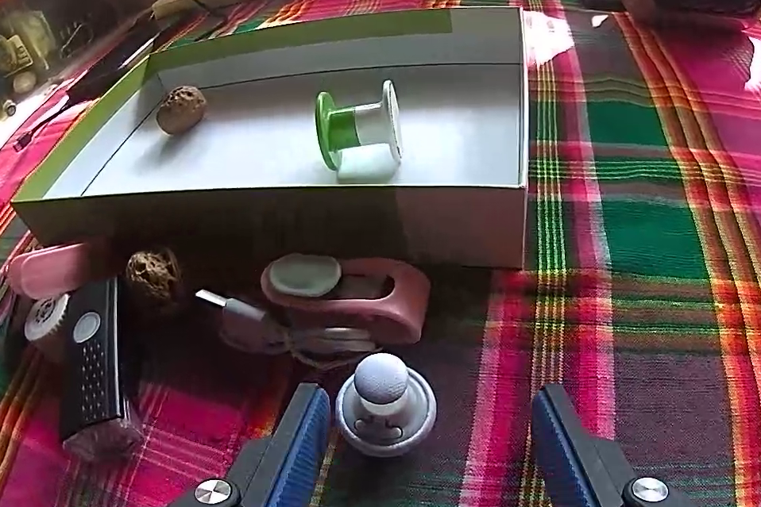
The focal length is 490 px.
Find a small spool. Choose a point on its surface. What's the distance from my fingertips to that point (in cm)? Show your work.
Where the fingertips would meet: pixel (429, 408), depth ≈ 12.9 cm
Small spool: pixel (369, 122), depth ≈ 18.3 cm
Forward = object depth - fingertip depth = 18.3 - 12.9 = 5.4 cm
Right of the fingertips ≈ -2.3 cm
Down from the fingertips ≈ -9.5 cm
Distance = √(forward² + right² + down²) = √(5.4² + (-2.3)² + (-9.5)²) = 11.2 cm
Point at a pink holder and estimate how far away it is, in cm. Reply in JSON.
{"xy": [395, 319], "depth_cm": 13.4}
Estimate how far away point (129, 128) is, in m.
0.259
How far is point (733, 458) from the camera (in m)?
0.108
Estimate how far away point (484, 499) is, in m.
0.115
